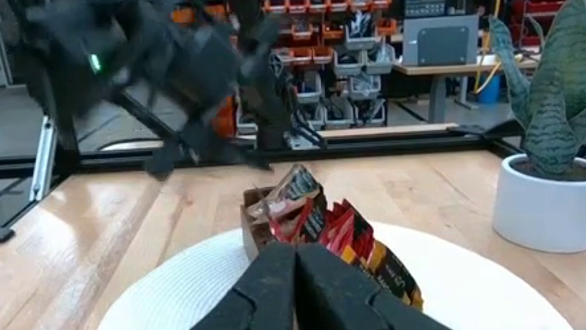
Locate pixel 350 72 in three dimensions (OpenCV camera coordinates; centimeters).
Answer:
(34.7, -57.0, 272.8)

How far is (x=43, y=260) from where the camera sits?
0.459 metres

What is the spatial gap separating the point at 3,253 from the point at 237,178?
338 millimetres

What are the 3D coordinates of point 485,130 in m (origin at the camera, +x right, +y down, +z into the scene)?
(0.319, -0.057, 0.757)

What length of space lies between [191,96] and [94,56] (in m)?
0.086

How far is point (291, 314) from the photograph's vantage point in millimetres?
68

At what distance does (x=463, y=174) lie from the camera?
65.1cm

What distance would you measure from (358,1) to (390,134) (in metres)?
2.078

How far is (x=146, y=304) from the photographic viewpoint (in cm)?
37.6

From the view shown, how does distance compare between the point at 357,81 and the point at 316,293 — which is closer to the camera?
the point at 316,293

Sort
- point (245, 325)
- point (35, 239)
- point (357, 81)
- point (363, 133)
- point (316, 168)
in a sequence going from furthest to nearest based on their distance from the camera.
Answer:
point (357, 81) → point (363, 133) → point (316, 168) → point (35, 239) → point (245, 325)

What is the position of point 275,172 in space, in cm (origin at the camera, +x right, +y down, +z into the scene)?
(-3.0, 1.3, 69.1)

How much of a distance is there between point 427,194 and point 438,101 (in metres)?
1.979

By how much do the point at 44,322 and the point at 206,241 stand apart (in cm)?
18.2

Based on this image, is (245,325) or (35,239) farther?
(35,239)

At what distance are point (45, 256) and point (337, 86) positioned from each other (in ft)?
8.097

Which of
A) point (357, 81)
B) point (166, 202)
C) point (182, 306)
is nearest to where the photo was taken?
point (182, 306)

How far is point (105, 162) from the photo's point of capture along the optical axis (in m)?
0.732

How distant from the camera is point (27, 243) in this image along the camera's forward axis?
497 mm

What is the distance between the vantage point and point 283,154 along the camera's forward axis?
0.743 m

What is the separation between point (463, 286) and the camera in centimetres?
39.5

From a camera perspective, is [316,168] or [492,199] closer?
[492,199]

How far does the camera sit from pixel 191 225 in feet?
1.742
